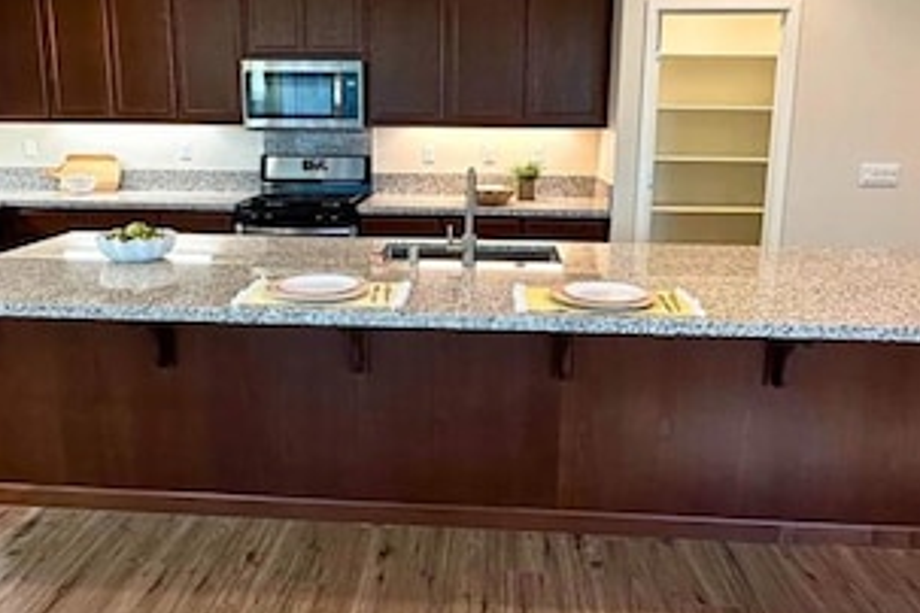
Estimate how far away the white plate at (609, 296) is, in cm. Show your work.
Endpoints: (554, 294), (652, 295)
Physical size ~ 29.4 cm
Size in pixels = sqrt((652 - 554)**2 + (295 - 294)**2) = 98 px
Focal length ~ 800 px
Depth = focal length * physical size / size in pixels = 800 * 29.4 / 98 = 240.0 cm
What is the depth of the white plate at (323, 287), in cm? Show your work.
Endpoints: (270, 284), (365, 284)
Physical size ~ 29.2 cm
Size in pixels = 365 - 270 = 95 px
Depth = focal length * physical size / size in pixels = 800 * 29.2 / 95 = 245.9 cm
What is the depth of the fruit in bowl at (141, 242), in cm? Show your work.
Endpoints: (96, 244), (175, 244)
Physical size ~ 28.0 cm
Size in pixels = 175 - 96 = 79 px
Depth = focal length * physical size / size in pixels = 800 * 28.0 / 79 = 283.5 cm
